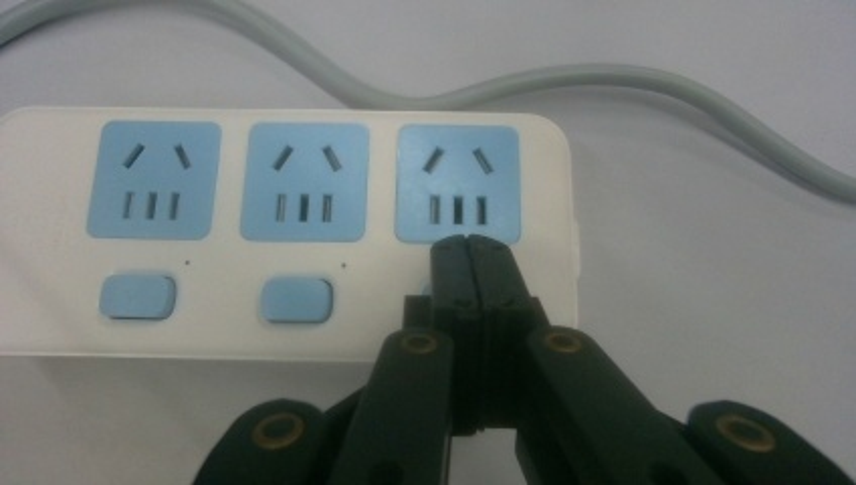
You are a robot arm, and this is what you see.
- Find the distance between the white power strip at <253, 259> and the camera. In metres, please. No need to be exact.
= 0.12
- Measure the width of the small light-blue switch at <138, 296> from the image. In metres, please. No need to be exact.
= 0.01
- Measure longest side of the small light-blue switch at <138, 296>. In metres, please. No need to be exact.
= 0.02
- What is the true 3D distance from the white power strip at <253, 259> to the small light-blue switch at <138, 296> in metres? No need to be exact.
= 0.03
